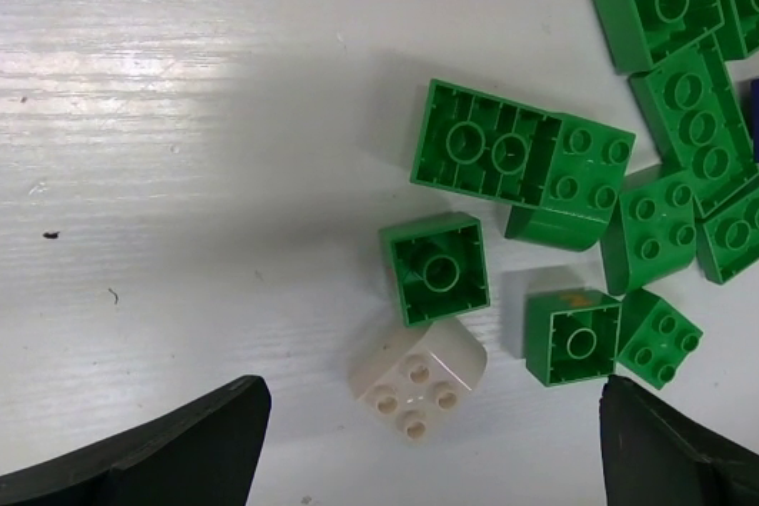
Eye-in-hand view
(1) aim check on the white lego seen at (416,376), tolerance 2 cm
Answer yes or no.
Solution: no
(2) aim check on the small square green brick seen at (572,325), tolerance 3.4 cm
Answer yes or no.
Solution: no
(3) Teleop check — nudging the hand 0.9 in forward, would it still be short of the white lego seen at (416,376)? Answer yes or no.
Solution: yes
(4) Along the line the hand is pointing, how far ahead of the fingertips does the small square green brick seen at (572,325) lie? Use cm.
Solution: 5.8 cm
